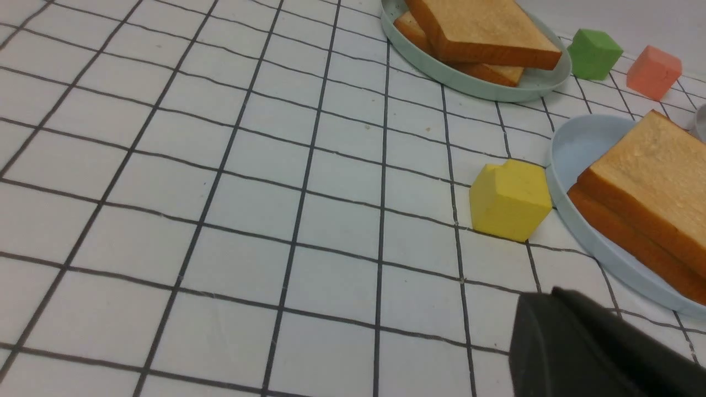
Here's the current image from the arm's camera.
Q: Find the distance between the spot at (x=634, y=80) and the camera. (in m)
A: 0.520 m.
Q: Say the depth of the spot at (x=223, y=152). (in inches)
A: 11.9 in.
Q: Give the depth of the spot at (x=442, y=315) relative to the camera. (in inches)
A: 10.5 in.
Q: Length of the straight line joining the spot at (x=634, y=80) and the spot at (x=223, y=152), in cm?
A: 44.0 cm.
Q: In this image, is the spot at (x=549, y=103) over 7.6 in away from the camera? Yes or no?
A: Yes.
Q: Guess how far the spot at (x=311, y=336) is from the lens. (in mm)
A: 235 mm.
